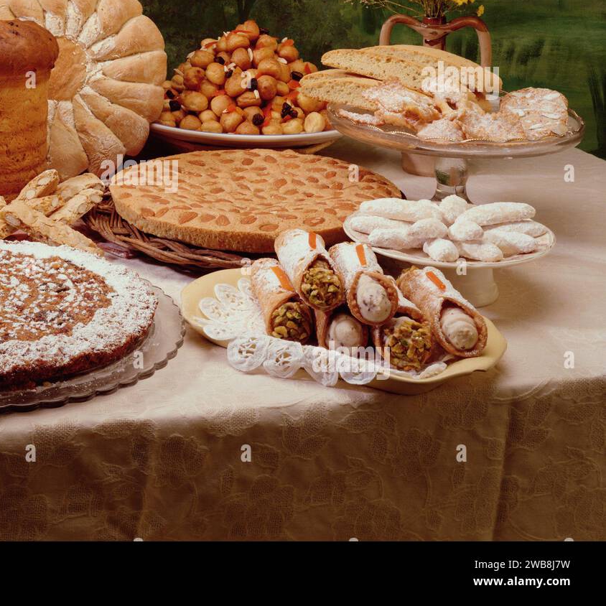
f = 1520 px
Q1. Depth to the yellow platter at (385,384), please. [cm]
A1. 114.3

